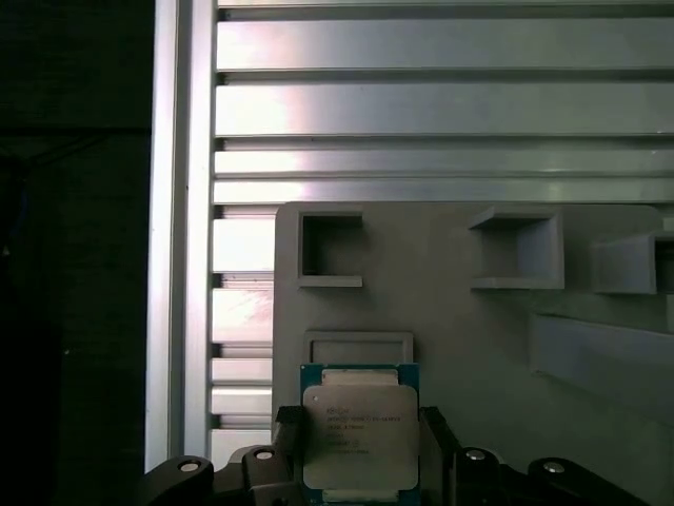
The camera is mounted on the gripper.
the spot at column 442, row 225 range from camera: 23.4 cm
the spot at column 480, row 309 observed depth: 23.0 cm
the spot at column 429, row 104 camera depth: 24.4 cm
